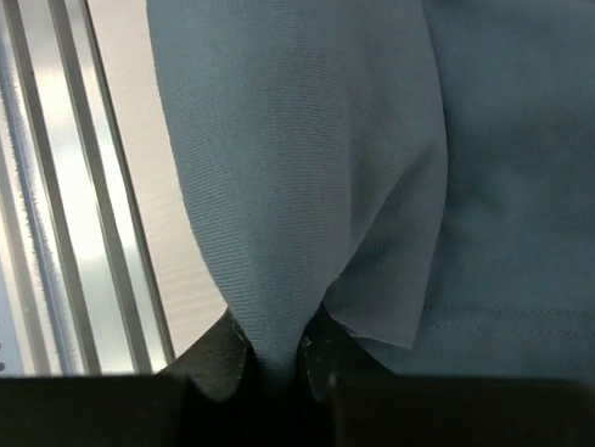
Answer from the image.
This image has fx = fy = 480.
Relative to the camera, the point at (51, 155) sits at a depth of twenty-four centimetres.
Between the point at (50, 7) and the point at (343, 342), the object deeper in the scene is the point at (50, 7).
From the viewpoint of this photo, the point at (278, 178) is ten centimetres away.
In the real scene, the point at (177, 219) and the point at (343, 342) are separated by fourteen centimetres, point to point.
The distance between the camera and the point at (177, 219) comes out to twenty-two centimetres.
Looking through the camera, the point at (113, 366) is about twenty-three centimetres away.
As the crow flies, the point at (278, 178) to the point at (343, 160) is two centimetres.
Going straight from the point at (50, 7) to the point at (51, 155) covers eight centimetres.
